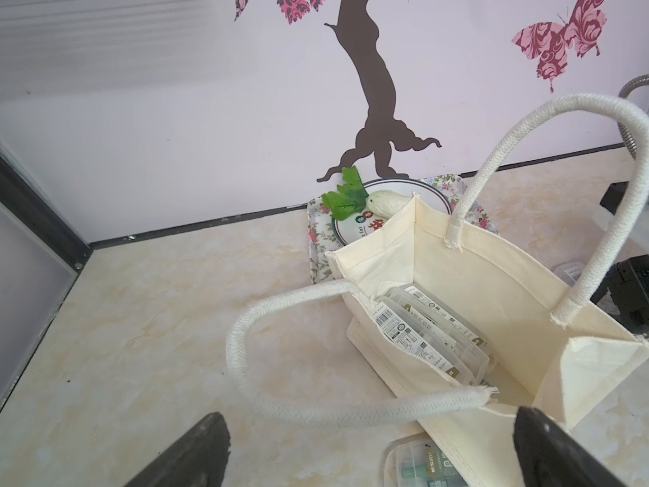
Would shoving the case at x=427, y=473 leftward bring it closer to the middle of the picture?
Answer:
yes
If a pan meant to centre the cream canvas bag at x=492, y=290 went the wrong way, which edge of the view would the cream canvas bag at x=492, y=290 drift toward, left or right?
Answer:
right
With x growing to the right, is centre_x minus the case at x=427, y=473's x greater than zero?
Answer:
no
